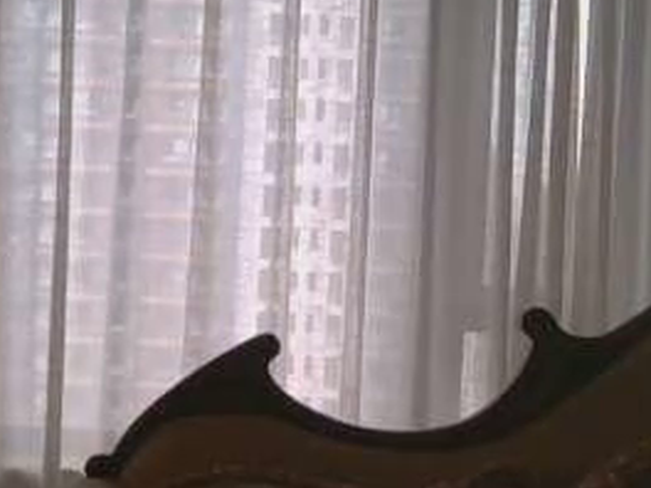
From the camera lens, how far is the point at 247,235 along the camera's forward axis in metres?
2.505

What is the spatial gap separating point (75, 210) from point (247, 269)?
46.4 centimetres

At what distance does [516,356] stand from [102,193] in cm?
114.4

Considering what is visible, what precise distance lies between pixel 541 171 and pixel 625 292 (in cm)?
38.9

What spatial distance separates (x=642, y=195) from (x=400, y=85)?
2.303ft

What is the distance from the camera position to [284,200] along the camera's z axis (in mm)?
2517

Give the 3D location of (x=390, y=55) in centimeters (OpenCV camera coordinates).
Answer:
(16.5, -47.9, 255.3)

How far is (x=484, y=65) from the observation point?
2.575 meters

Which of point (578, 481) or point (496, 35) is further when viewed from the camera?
point (496, 35)

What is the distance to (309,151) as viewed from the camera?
99.48 inches

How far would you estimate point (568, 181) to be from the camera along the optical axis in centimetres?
258.8

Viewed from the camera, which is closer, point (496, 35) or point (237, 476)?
point (237, 476)

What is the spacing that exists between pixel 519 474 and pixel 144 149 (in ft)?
4.189

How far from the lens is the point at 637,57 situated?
103.41 inches

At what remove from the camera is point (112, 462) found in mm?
1852

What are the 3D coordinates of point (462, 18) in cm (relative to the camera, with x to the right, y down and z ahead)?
(34.9, -57.5, 257.5)

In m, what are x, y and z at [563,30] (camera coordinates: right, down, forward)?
(0.614, -0.548, 2.602)

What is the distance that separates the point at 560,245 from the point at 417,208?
0.391 meters

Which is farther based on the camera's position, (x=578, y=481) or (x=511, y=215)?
(x=511, y=215)

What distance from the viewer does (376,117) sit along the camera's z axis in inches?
100.14

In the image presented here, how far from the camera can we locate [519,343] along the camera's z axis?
2.532 m
